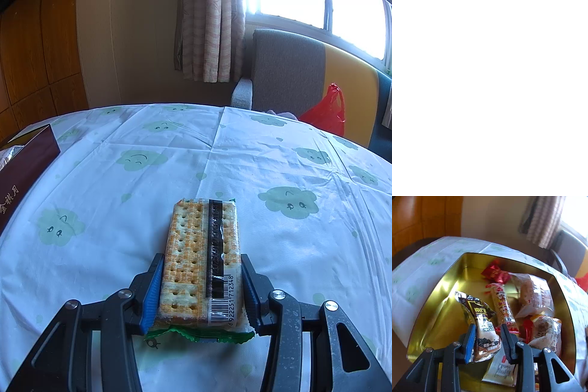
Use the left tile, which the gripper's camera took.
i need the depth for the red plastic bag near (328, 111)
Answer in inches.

The depth is 17.4in.

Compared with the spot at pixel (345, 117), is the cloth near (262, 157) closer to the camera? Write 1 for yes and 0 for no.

1

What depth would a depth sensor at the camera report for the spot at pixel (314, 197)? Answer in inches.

The depth is 6.7in.

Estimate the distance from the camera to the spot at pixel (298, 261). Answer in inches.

I'd estimate 4.6in.

